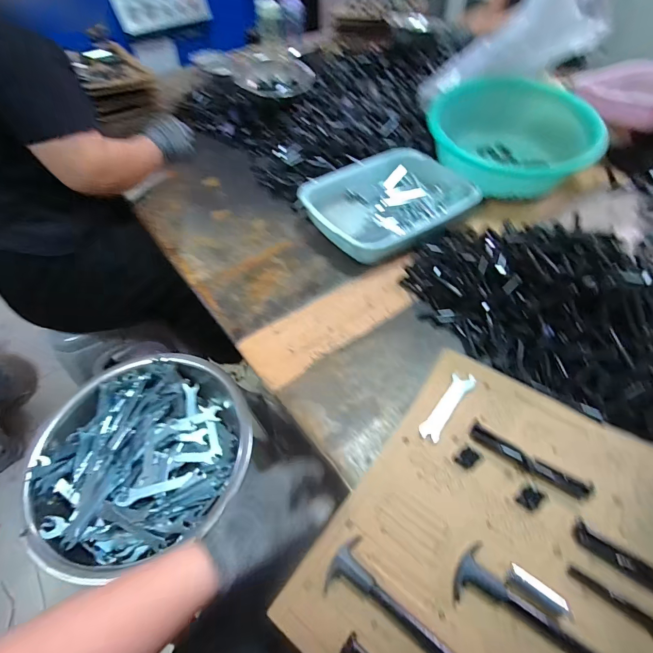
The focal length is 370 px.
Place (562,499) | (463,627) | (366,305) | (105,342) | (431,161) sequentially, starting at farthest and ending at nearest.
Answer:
1. (105,342)
2. (431,161)
3. (366,305)
4. (562,499)
5. (463,627)

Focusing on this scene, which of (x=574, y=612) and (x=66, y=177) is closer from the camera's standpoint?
(x=574, y=612)

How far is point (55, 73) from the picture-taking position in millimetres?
701

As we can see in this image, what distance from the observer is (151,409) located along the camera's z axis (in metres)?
0.661

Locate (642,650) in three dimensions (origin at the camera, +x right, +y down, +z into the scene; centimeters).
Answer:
(27.2, 27.9, 31.6)

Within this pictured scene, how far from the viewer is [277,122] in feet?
3.418

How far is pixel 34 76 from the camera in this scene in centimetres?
68.4

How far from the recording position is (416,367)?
0.528 metres

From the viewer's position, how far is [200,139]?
1.030 m

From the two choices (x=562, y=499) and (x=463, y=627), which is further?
(x=562, y=499)

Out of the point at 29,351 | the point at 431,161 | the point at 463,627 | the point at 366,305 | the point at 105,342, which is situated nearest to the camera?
the point at 463,627

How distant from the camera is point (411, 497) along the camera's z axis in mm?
408

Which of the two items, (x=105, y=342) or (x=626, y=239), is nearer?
(x=626, y=239)

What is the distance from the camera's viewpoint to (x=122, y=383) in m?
0.669

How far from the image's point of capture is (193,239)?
0.762 m

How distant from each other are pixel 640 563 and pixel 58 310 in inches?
43.16

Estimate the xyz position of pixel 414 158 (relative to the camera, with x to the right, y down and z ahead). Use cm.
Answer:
(20.5, -39.3, 85.9)

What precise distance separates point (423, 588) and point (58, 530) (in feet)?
1.699

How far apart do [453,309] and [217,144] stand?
817 mm

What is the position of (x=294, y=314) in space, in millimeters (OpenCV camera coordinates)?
(-53, -21, 609)

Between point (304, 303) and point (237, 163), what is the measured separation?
1.793 ft

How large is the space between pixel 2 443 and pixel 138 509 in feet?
3.504

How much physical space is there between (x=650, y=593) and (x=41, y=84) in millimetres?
1149
